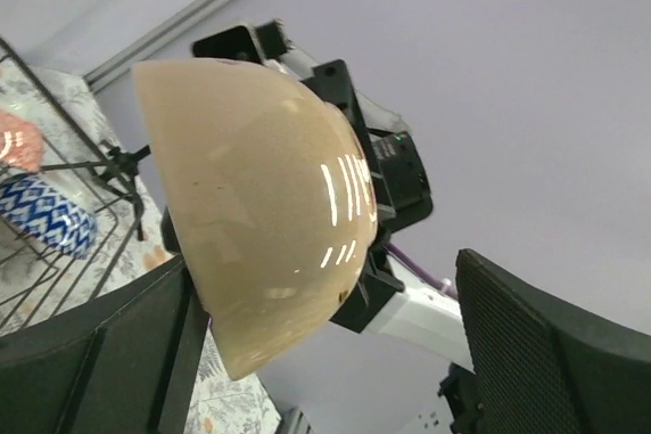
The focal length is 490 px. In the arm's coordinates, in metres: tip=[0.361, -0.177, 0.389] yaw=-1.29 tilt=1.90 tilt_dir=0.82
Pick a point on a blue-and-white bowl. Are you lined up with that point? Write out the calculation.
Blue-and-white bowl: at (46, 211)
Where the gripper would land if lowered vertically: (330, 252)
Gap right in the image ≈ -0.086 m
Gap up in the image ≈ 0.306 m
Image right, in the arm's axes = (cos(yaw), sin(yaw)) = (cos(-1.29), sin(-1.29)) = (0.277, -0.961)
Image up, in the arm's axes = (-sin(yaw), cos(yaw)) = (0.961, 0.277)
Move = gap right × image right + gap up × image up = -0.086 × (0.277, -0.961) + 0.306 × (0.961, 0.277) = (0.270, 0.167) m
Target = tip + move = (0.361, -0.177) + (0.270, 0.167) = (0.631, -0.010) m
Length of the move = √(0.270² + 0.167²) = 0.317 m
Lined up (within 0.02 m)? 0.317 ≥ 0.02, so no
